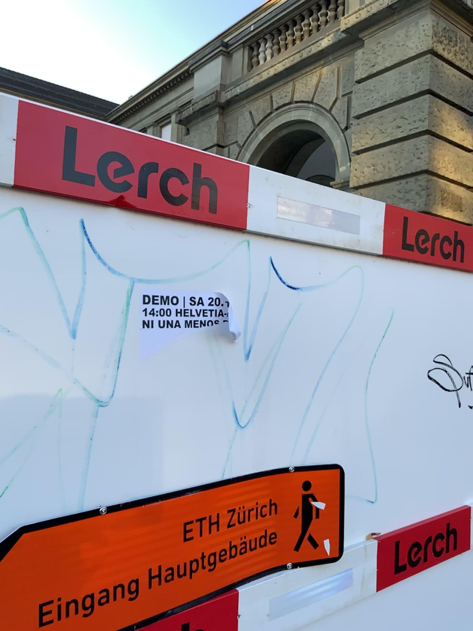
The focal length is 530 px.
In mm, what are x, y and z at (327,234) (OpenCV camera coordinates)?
(239, -193, 1365)

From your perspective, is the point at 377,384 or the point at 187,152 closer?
the point at 187,152

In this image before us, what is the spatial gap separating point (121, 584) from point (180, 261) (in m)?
0.64

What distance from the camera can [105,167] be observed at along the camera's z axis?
99cm

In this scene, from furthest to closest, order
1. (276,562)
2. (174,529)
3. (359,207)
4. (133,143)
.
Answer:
(359,207), (276,562), (174,529), (133,143)

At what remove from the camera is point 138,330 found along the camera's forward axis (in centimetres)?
106

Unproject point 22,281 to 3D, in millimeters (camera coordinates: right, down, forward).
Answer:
(-373, -48, 918)

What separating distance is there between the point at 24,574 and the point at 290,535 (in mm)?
648

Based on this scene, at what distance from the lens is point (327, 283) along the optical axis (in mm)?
1401

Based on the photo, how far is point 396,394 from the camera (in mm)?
1599

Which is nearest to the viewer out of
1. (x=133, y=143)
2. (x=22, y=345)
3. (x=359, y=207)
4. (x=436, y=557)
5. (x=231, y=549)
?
(x=22, y=345)

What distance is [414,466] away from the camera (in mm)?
1641

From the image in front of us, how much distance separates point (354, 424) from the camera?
57.8 inches

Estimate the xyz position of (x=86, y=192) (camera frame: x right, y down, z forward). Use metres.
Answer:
(-0.28, -0.22, 0.98)

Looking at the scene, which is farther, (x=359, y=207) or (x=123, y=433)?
(x=359, y=207)

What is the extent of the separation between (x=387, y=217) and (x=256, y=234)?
1.70 feet

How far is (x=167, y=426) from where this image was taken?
110cm

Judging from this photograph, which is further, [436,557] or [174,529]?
[436,557]

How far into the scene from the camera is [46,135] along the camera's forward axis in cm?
92

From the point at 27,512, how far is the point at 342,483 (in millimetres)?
816

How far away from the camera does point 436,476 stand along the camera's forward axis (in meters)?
1.71

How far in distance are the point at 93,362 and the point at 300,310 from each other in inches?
21.8

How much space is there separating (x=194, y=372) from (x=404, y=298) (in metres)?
0.81
